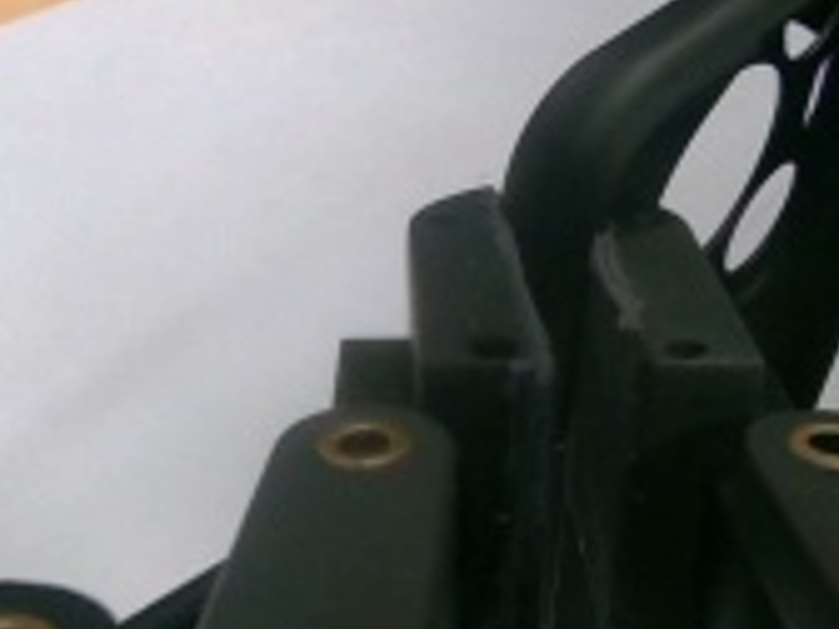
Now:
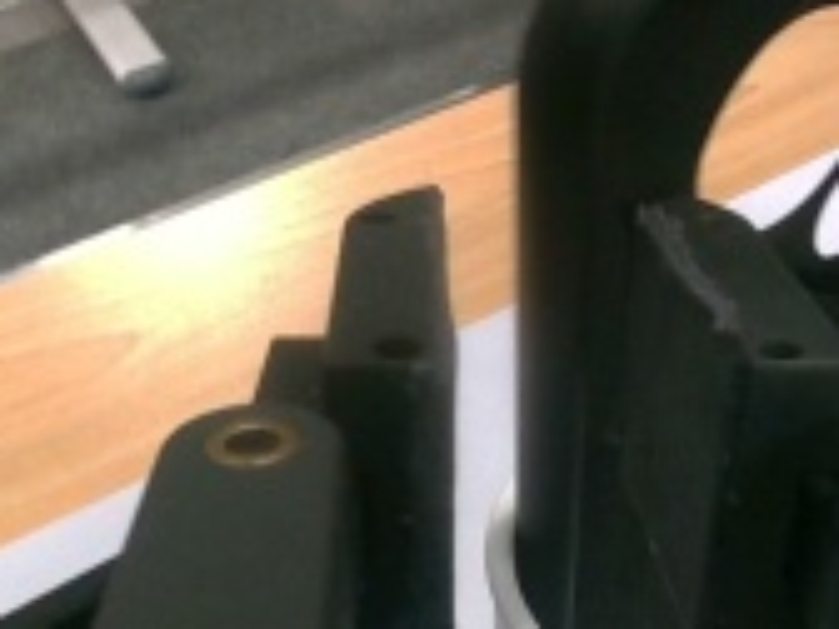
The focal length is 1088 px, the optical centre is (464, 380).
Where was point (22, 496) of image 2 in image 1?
out of view
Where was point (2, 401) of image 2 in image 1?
out of view
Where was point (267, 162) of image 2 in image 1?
out of view
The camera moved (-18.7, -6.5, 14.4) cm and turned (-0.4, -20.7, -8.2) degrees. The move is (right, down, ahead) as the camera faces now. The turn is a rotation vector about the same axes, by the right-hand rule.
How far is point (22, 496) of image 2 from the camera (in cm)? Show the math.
Same point in image 1: out of view, so can't triangulate
Depth by eye ≈ 26.8 cm
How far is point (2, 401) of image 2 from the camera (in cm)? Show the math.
Same point in image 1: out of view, so can't triangulate
Depth by eye ≈ 28.7 cm
